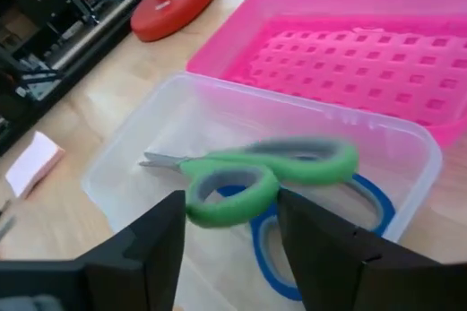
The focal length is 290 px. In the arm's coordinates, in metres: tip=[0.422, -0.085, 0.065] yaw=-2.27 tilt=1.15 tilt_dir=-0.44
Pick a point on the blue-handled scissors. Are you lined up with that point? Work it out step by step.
Blue-handled scissors: at (361, 185)
Going straight down, the gripper lands at: (288, 261)
Gap right in the picture ≈ 0.048 m
Gap up in the picture ≈ 0.029 m
Picture right, in the arm's axes = (cos(yaw), sin(yaw)) = (cos(-2.27), sin(-2.27)) = (-0.644, -0.765)
Picture up, in the arm's axes = (-sin(yaw), cos(yaw)) = (0.765, -0.644)
Move = gap right · picture right + gap up · picture up = 0.048 · (-0.644, -0.765) + 0.029 · (0.765, -0.644) = (-0.009, -0.055) m
Target = tip + move = (0.422, -0.085) + (-0.009, -0.055) = (0.413, -0.140) m
Distance to move = √((-0.009)² + (-0.055)²) = 0.056 m
Lined up (within 0.02 m)? 0.056 ≥ 0.02, so no
